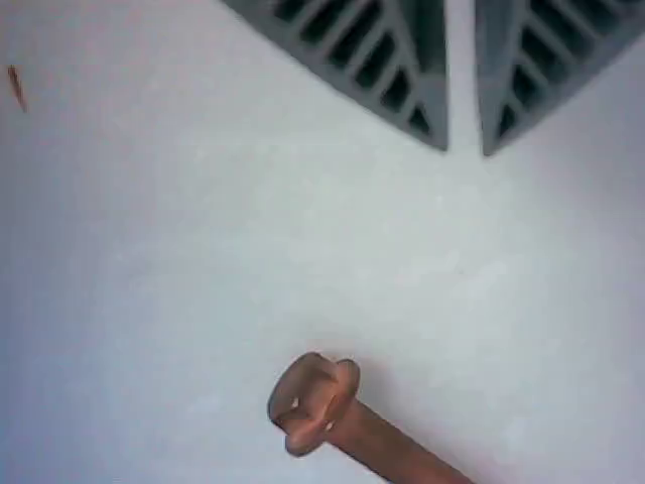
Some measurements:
Quick sanity check: point (634, 177) more than 9 centimeters out from the camera? yep
So how far away from us is point (632, 392) in this picture? 17.4 centimeters.
How far from point (601, 205) is point (632, 392)? Estimated: 7.6 centimeters.
